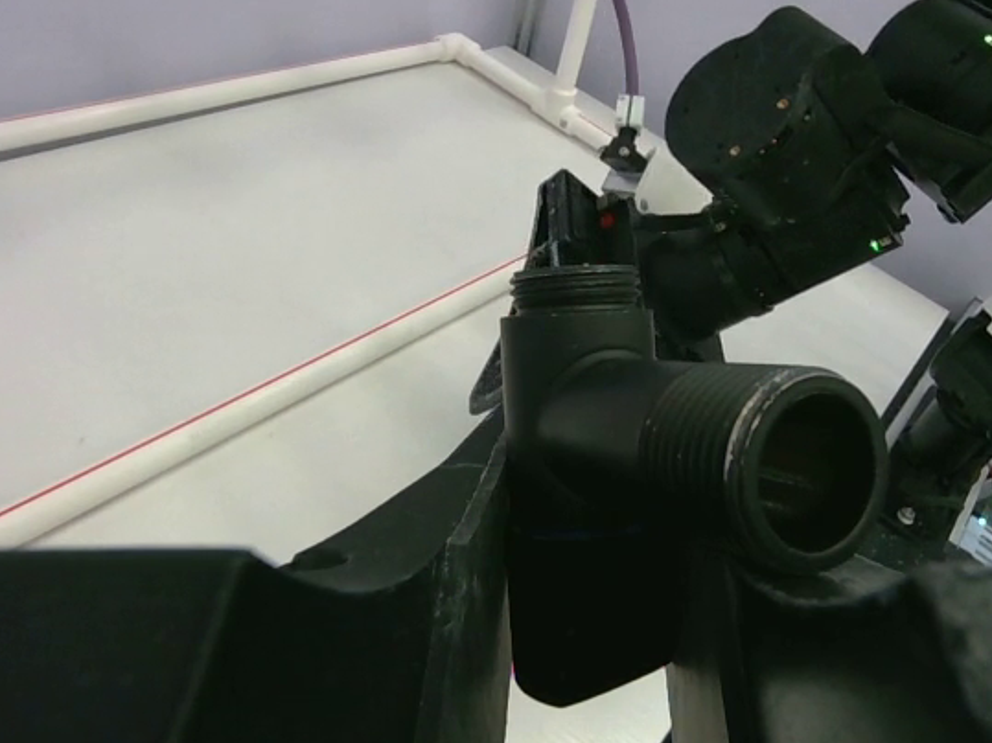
Which side of the fingers is the black T-shaped faucet located at (667, 445) on, and how far over in millimeters? Roughly is fine.
Answer:
right 9 mm
